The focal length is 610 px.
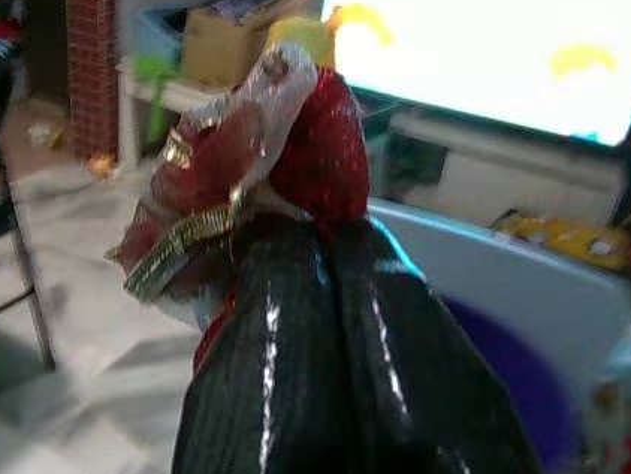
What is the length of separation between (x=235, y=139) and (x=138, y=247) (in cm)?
3.3

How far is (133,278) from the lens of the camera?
11.0 cm

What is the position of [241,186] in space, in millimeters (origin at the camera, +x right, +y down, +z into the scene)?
(-11, -8, 92)

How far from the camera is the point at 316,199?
9.0cm

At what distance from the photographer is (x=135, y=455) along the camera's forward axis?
1.153 metres

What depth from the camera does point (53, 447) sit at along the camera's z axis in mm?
1137

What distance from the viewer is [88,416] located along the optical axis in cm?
121.7

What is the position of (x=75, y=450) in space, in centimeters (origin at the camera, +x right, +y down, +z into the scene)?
(-45.4, 40.2, 114.2)

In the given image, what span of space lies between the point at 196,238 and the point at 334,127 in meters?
0.029

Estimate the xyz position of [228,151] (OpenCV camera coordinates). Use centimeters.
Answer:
(-1.4, -1.3, 9.2)

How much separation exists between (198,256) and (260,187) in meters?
0.018

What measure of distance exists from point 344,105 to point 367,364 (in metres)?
0.044

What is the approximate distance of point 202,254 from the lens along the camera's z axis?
3.93 inches

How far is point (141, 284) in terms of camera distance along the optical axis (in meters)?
0.109

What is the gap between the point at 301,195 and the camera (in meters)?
0.090

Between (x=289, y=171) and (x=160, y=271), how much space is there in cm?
3.1

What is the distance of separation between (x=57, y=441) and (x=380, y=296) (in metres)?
1.253

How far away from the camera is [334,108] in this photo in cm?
9.1
